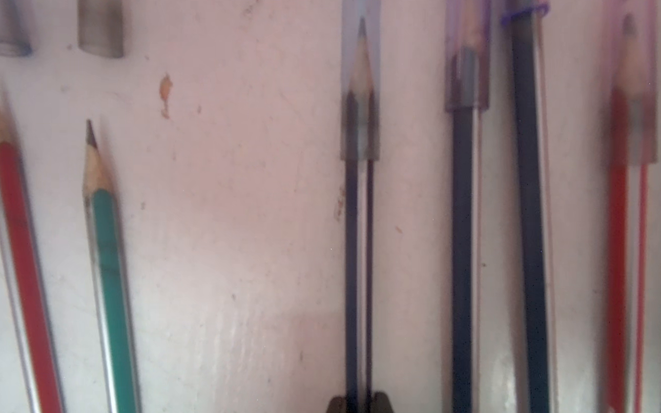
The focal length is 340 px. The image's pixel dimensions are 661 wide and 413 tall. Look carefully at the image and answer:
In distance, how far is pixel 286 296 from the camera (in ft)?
0.320

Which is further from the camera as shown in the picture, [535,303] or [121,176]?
[121,176]

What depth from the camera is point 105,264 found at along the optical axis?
10.7cm

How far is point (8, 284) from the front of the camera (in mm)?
115

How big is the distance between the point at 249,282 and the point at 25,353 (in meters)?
0.077

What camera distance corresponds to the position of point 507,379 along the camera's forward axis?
8.6cm

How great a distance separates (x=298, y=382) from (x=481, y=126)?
0.082m

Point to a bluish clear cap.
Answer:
(359, 44)

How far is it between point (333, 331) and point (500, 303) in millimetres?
45

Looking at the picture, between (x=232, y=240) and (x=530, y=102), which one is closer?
(x=530, y=102)

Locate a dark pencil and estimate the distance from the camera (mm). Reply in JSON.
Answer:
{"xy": [359, 250], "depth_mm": 91}

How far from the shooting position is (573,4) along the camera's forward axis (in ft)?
0.253

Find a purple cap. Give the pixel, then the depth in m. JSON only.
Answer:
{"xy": [467, 17], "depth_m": 0.082}

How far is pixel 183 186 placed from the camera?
0.333 ft

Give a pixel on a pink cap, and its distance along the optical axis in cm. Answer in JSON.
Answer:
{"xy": [629, 44], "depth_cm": 7.4}

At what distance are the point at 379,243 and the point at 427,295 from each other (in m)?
0.018

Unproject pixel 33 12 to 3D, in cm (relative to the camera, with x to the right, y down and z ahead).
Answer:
(-8.3, -5.1, 10.7)

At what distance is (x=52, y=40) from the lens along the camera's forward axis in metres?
0.107

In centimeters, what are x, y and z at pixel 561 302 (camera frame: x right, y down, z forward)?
(5.9, 2.3, 8.2)

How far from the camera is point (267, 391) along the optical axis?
0.330 feet
